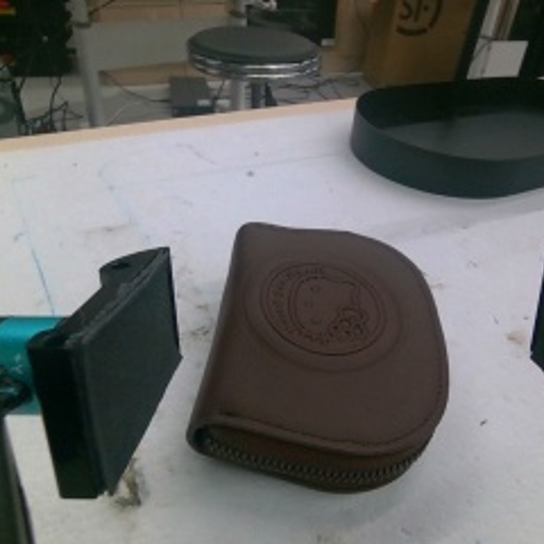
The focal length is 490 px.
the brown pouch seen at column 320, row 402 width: 8.4 centimeters
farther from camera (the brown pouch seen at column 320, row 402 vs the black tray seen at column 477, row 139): The black tray
